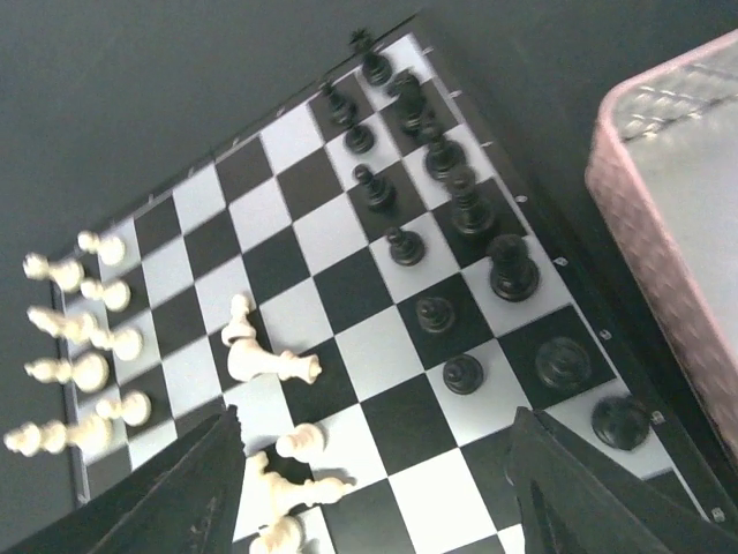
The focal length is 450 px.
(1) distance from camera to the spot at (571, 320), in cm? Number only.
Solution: 16.9
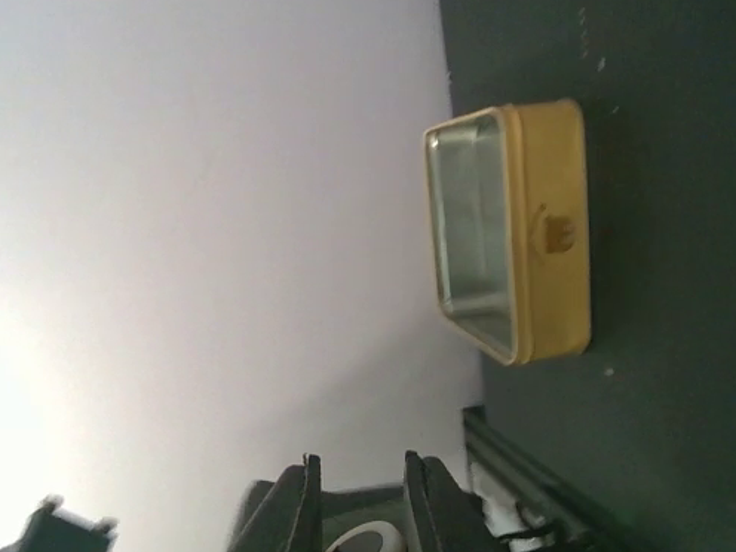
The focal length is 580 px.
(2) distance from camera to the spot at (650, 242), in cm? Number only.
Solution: 34.2
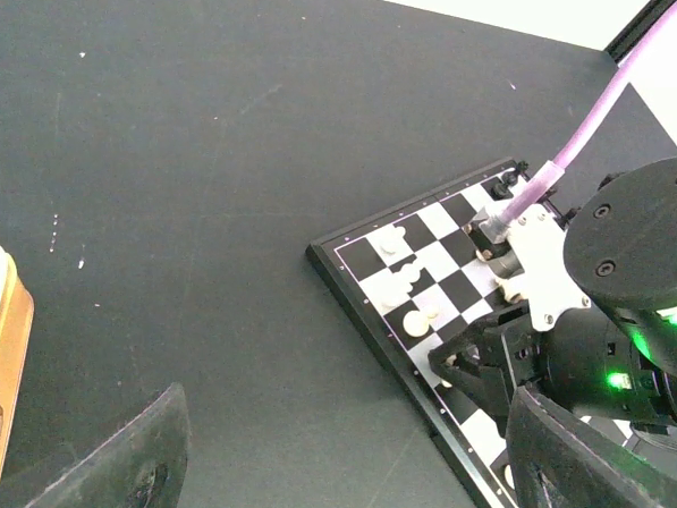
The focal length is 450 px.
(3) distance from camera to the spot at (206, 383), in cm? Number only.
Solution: 28.1
